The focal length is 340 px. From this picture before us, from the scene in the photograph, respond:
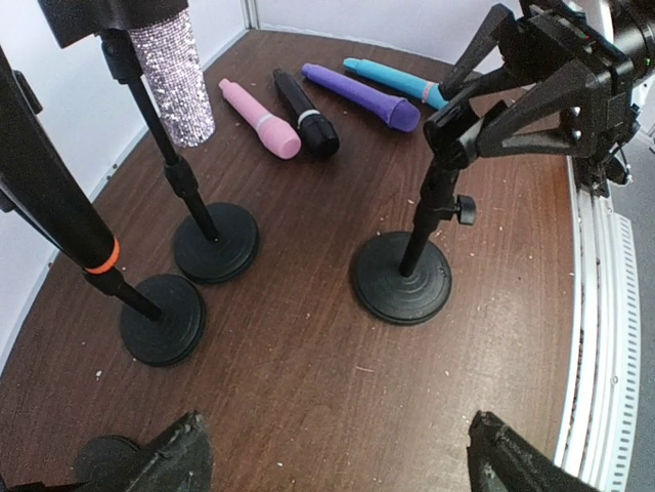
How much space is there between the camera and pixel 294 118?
1.644ft

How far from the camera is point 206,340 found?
0.353 meters

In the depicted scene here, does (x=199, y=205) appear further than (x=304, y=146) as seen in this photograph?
No

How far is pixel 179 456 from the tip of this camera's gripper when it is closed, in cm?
4.6

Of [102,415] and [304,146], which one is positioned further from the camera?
[304,146]

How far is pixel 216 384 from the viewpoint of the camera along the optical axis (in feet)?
1.085

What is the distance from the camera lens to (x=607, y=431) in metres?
0.292

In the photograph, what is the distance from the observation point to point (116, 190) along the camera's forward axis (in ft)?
1.486

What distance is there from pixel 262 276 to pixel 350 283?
10.1 cm

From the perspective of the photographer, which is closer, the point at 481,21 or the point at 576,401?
the point at 576,401

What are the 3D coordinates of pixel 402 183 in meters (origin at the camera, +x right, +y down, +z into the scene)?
(0.089, -0.098, 0.451)

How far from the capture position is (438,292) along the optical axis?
36.6cm

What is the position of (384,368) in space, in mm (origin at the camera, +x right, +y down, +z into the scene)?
(49, 115, 341)

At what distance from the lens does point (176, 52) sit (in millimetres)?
171

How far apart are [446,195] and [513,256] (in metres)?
0.227

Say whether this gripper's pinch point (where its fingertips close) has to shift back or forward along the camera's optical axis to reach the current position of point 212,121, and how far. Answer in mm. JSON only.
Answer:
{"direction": "forward", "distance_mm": 147}

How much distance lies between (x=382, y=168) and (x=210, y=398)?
361 mm

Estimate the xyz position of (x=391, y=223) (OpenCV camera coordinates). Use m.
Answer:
(0.068, -0.041, 0.422)

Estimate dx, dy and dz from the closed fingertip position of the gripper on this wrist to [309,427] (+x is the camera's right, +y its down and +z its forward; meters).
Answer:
(-0.028, 0.116, 0.220)

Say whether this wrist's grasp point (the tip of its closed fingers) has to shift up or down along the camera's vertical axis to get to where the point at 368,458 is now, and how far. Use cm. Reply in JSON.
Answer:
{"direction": "down", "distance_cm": 14.5}

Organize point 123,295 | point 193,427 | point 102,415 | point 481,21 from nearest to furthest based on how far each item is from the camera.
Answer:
point 193,427, point 123,295, point 102,415, point 481,21

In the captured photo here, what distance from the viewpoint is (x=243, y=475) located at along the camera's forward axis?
288mm

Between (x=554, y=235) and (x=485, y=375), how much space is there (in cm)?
22.9

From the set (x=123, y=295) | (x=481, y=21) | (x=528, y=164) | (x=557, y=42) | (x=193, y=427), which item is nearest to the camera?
(x=193, y=427)

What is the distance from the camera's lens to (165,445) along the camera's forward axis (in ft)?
0.231

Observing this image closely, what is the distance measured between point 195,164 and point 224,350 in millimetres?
280

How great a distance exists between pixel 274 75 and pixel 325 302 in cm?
41.0
